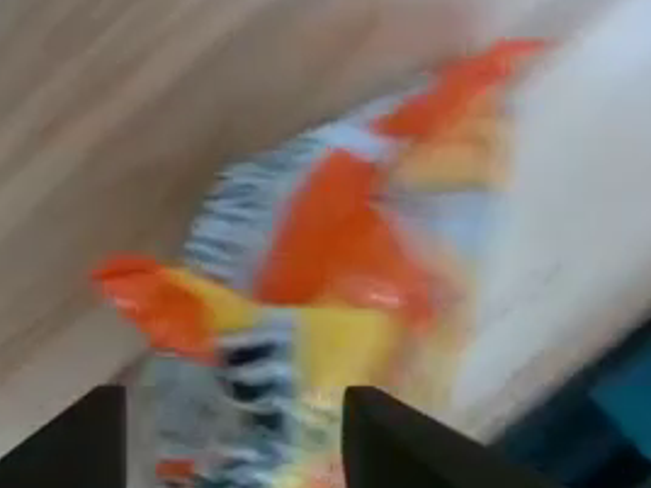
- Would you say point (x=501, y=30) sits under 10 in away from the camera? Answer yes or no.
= Yes
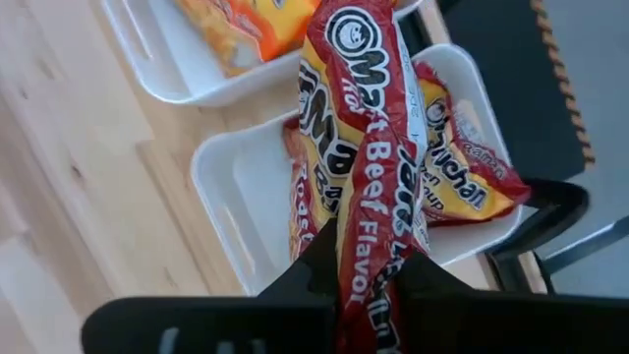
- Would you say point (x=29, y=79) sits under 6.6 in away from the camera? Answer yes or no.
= No
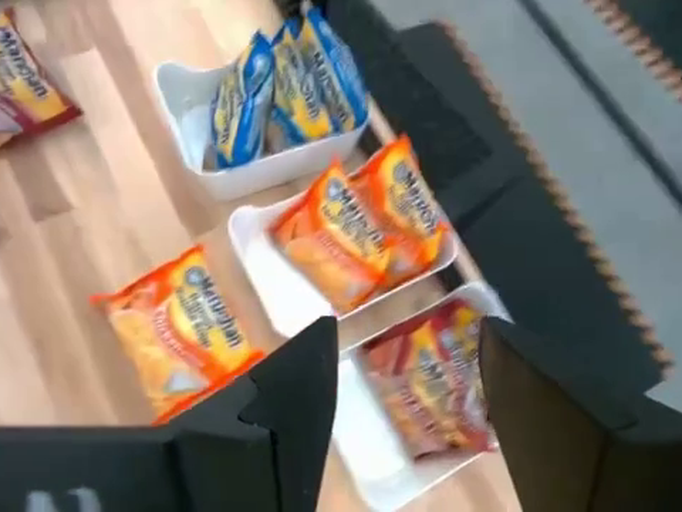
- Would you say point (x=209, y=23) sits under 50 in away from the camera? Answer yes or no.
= Yes
